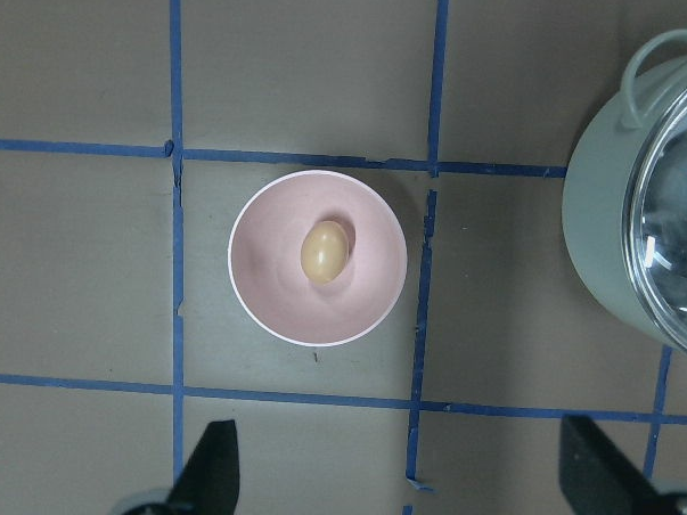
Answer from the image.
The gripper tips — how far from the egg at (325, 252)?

31.4 centimeters

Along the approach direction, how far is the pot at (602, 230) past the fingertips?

24.1 centimeters

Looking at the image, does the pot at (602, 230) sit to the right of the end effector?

yes

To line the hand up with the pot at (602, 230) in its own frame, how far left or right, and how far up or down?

right by 17.4 centimeters, then up by 4.2 centimeters

